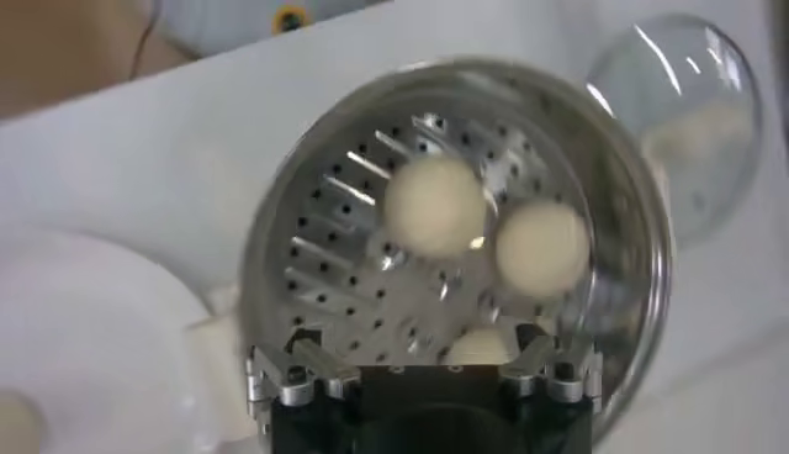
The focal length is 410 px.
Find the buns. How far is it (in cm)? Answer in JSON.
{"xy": [434, 204], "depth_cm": 28.1}
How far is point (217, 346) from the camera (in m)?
0.248
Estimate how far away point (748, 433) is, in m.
0.583
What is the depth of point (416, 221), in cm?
28.5
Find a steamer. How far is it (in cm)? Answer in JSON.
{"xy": [642, 248], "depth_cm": 30.6}
